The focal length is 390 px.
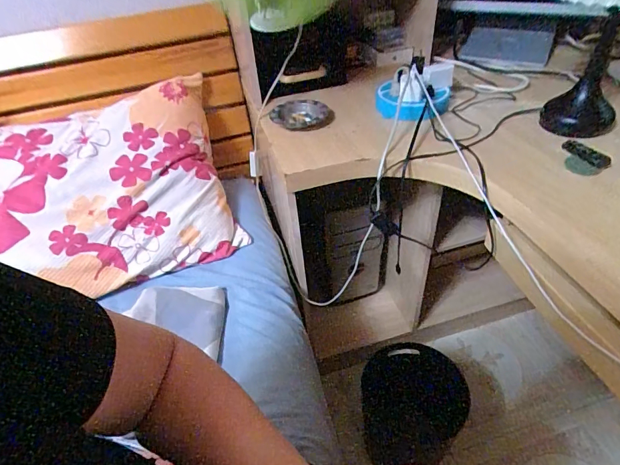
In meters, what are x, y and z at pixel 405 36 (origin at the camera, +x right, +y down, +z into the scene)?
(0.231, -0.472, 0.959)

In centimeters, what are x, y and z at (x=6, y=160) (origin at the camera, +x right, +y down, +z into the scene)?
(-63.9, -15.2, 81.5)

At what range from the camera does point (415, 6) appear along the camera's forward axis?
0.922 m

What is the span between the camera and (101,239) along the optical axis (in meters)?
0.785

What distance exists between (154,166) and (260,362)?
0.482 meters

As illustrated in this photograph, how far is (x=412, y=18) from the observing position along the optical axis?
36.86 inches

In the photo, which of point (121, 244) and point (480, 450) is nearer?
point (121, 244)

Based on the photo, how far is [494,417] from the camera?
3.557 ft

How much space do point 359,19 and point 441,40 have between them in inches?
9.31

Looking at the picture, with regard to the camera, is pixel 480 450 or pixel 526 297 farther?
pixel 526 297

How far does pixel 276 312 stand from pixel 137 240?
0.326 meters

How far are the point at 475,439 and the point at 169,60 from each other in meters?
1.261

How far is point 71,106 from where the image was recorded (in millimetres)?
930

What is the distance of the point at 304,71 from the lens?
870mm

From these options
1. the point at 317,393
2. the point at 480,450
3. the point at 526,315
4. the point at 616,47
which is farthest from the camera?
the point at 526,315

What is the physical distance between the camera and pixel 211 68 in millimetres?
1017

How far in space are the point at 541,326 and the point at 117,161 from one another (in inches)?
49.56

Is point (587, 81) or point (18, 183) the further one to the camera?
point (18, 183)

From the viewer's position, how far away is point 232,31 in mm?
881

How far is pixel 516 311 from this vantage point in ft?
4.093

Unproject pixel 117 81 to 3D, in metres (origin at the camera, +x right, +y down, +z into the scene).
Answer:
(-0.455, -0.355, 0.921)

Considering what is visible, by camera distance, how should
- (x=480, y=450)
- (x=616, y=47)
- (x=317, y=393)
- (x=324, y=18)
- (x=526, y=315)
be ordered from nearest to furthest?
(x=317, y=393) < (x=324, y=18) < (x=616, y=47) < (x=480, y=450) < (x=526, y=315)

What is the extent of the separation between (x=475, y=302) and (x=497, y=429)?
358 millimetres
